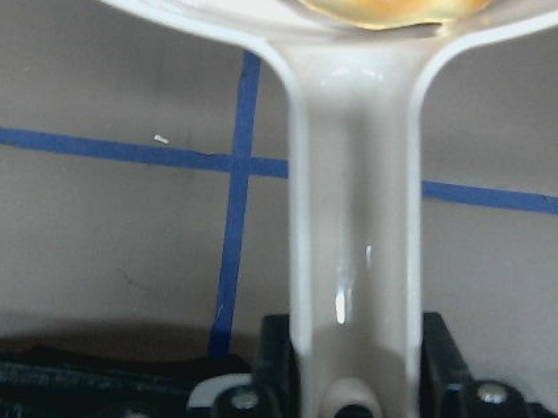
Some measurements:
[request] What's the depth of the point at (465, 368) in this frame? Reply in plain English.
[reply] In camera coordinates, the point at (465, 368) has a depth of 12.2 centimeters.
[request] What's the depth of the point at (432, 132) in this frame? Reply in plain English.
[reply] In camera coordinates, the point at (432, 132) has a depth of 35.2 centimeters.
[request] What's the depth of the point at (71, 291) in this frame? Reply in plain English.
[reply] In camera coordinates, the point at (71, 291) has a depth of 33.2 centimeters.
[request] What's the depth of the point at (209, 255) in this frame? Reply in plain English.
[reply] In camera coordinates, the point at (209, 255) has a depth of 33.7 centimeters.
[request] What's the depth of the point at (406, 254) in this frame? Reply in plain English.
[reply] In camera coordinates, the point at (406, 254) has a depth of 14.0 centimeters.
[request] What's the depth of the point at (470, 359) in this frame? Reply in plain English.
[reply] In camera coordinates, the point at (470, 359) has a depth of 32.6 centimeters.
